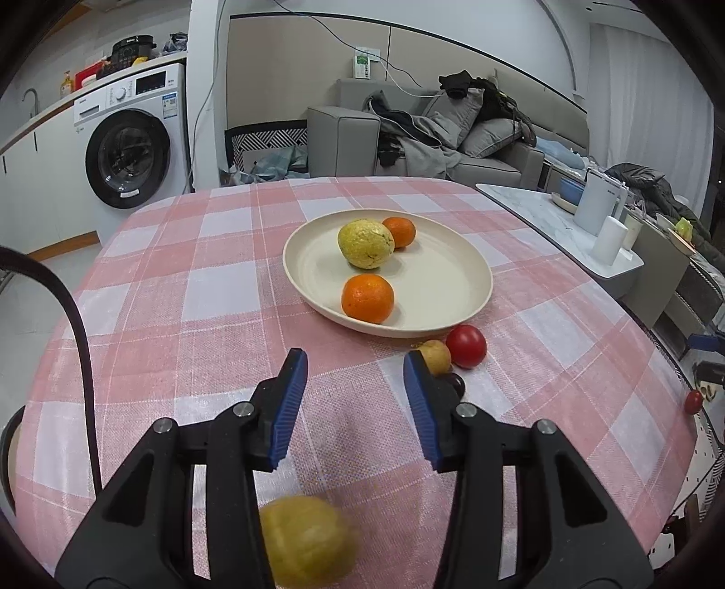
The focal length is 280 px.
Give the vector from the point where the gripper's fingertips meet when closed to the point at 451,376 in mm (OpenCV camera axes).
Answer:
(59, 23, 27)

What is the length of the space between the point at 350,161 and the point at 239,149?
2.933ft

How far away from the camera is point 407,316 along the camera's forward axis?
0.224 m

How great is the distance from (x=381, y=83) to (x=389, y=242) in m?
1.694

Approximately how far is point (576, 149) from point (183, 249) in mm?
3803

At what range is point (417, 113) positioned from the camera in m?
1.566

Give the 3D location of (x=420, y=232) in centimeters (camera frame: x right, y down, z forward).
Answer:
(7.8, -6.1, 32.5)

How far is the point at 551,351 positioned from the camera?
0.202m

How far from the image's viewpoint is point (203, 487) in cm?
10.5

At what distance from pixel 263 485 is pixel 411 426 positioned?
94mm

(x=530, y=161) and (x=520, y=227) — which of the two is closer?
(x=520, y=227)

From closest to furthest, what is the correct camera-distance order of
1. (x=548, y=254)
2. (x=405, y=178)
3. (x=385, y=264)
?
(x=385, y=264), (x=548, y=254), (x=405, y=178)

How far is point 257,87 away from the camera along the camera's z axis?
4.379ft

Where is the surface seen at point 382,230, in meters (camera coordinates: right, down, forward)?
(0.024, -0.048, 0.248)

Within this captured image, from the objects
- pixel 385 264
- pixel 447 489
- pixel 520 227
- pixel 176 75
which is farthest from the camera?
pixel 176 75

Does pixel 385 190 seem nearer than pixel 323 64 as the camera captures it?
Yes

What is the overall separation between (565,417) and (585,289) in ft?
0.746

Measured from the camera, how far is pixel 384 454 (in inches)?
5.42

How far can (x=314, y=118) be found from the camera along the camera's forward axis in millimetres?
1359

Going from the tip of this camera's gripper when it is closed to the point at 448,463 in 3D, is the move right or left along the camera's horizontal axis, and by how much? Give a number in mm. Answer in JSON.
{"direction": "right", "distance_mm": 27}

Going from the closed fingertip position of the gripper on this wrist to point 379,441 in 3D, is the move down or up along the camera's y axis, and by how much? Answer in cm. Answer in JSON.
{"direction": "down", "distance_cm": 5.8}

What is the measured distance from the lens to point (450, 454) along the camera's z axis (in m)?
0.065

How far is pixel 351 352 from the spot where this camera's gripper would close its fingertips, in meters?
0.068

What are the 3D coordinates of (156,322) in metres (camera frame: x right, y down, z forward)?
(-0.174, 0.034, 0.196)

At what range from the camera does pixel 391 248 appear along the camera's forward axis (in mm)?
255

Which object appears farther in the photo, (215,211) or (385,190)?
(385,190)

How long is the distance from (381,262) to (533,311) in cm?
16.7
